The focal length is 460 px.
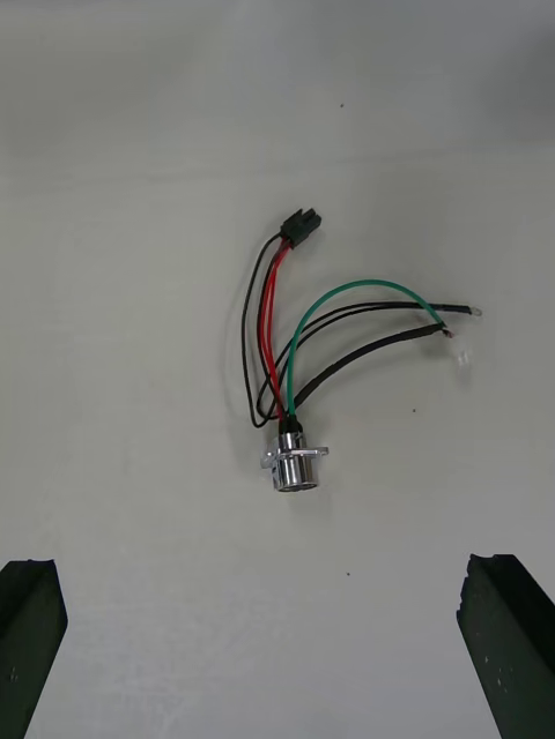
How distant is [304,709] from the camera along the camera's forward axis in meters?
0.261

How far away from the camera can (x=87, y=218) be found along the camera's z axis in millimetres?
284

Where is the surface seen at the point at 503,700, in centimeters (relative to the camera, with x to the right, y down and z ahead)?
(4.5, 6.5, 8.7)

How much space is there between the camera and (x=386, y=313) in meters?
0.284

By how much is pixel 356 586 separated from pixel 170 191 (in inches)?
10.59

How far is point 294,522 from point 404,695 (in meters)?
0.119

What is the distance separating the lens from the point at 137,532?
10.55 inches

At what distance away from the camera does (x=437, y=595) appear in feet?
0.883

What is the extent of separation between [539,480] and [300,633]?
6.78 inches

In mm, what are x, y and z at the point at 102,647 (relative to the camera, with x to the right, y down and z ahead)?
(-100, 163, 261)

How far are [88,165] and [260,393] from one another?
7.14 inches

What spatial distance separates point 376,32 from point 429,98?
5.8 centimetres

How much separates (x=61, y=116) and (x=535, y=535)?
0.397m

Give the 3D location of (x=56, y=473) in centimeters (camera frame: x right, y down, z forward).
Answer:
(-13.0, 6.4, 27.0)

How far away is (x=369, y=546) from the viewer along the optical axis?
0.888 feet

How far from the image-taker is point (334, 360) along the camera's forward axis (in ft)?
0.919

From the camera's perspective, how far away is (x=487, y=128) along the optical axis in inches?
11.72

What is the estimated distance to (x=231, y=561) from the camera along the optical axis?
268 mm
